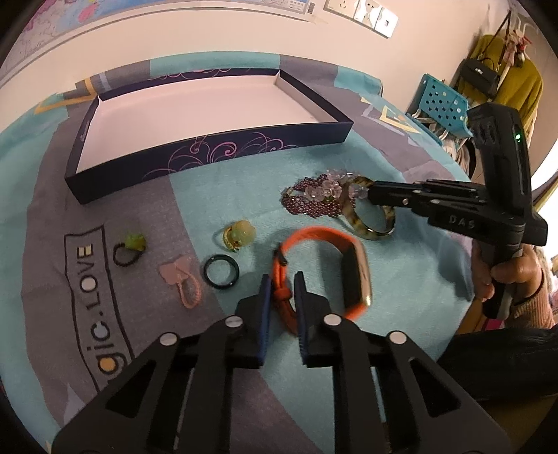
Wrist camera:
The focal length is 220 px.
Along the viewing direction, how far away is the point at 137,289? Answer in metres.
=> 0.106 m or so.
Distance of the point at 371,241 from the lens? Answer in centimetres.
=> About 16.8 cm.
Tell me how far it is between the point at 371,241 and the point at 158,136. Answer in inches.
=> I get 8.9 in.
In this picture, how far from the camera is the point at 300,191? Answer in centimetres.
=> 17.9 cm from the camera.
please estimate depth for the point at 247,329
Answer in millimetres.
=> Close to 74 mm.
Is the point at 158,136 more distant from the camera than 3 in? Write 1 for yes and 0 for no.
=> 1
